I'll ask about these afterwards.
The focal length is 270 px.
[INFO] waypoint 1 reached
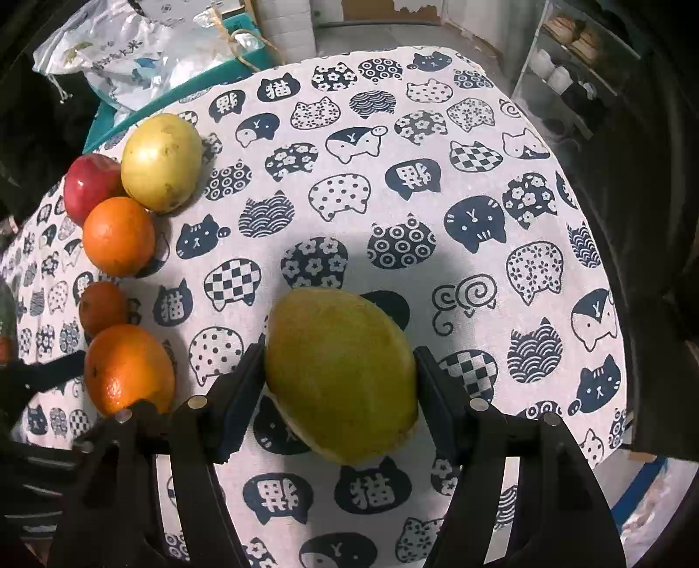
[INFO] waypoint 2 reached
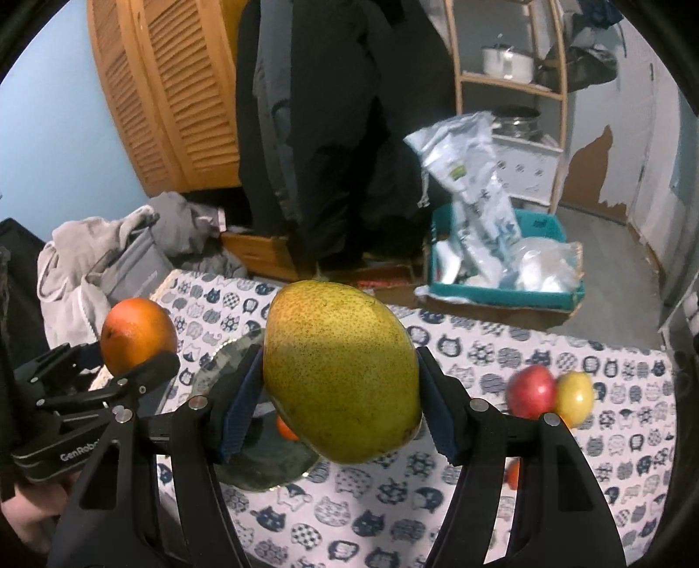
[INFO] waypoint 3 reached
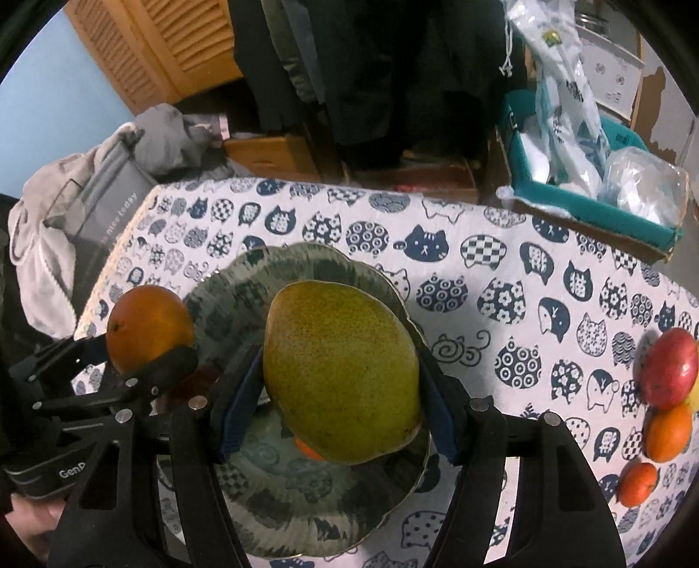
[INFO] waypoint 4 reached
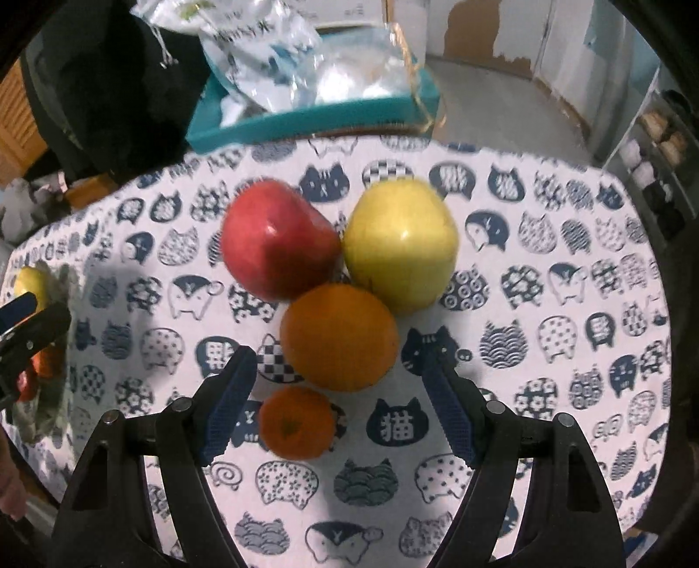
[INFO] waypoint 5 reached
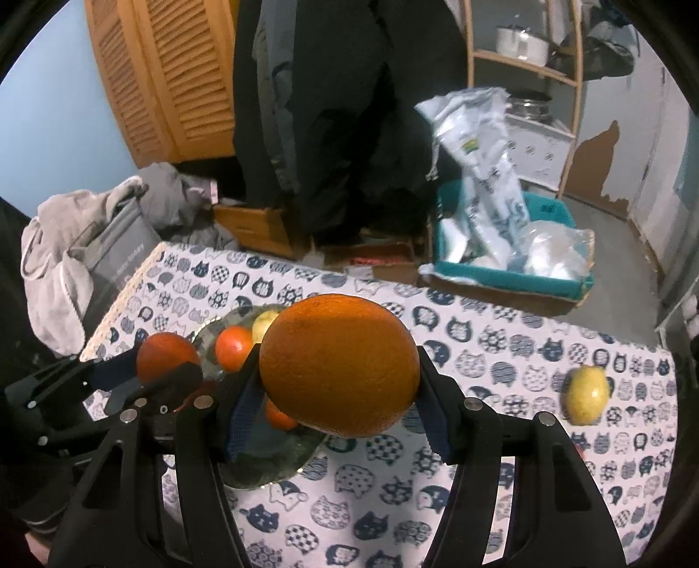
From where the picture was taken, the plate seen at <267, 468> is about 26.1 cm away.
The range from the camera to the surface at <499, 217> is 43.5 cm.
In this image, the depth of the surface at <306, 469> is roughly 25.0 cm.
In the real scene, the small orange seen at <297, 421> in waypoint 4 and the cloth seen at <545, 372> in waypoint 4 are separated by 17.6 cm, point to point.
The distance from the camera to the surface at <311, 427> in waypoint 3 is 8.8 cm.
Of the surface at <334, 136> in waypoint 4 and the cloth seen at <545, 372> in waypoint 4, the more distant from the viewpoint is the surface at <334, 136> in waypoint 4.
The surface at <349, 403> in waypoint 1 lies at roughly 8.5 cm from the camera.
